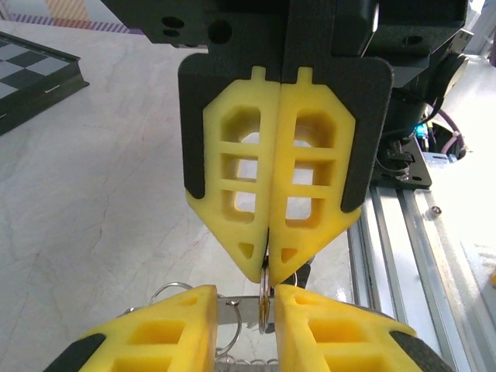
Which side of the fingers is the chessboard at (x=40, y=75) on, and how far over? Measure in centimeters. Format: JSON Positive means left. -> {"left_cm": 26.7}
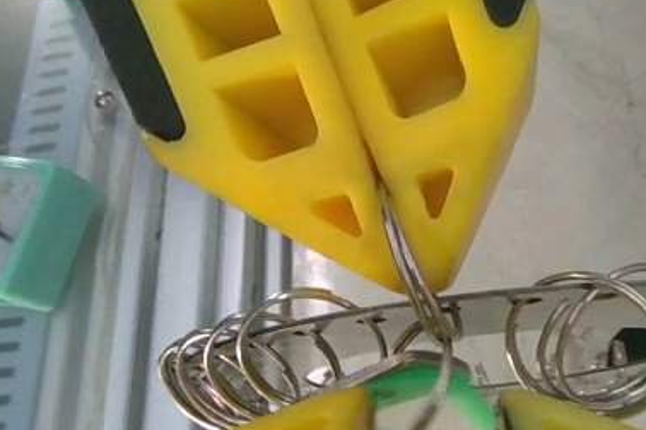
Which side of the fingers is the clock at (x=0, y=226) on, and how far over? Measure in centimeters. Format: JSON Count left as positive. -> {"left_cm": 18.2}
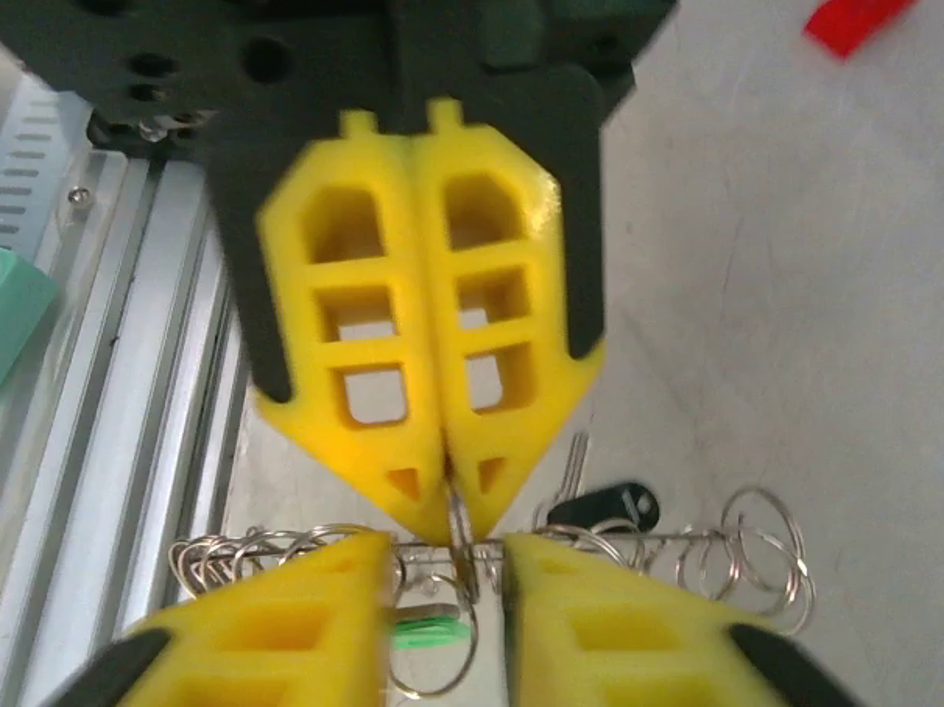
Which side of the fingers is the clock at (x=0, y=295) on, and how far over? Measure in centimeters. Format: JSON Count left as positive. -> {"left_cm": 18.2}
